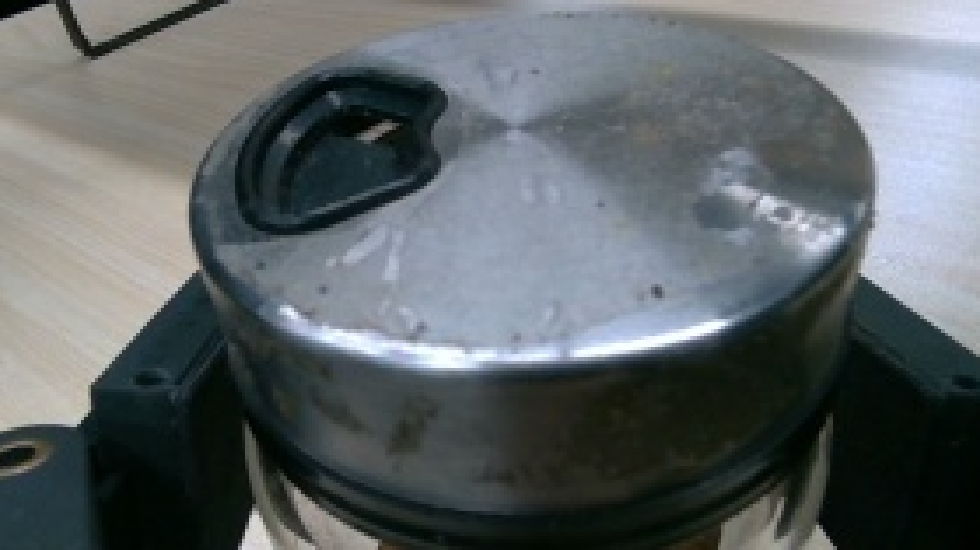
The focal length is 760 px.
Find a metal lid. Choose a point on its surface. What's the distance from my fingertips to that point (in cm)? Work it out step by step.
Where the fingertips would meet: at (510, 290), depth ~ 11.2 cm
Metal lid: at (530, 215), depth ~ 4.7 cm
Ahead = object depth - fingertip depth = 4.7 - 11.2 = -6.5 cm
Right of the fingertips ~ -0.4 cm
Down from the fingertips ~ -0.8 cm
Total distance = sqrt(ahead**2 + right**2 + down**2) = sqrt((-6.5)**2 + (-0.4)**2 + (-0.8)**2) = 6.6 cm
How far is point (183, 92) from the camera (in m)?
0.355
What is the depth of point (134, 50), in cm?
40.8
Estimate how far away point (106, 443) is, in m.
0.066
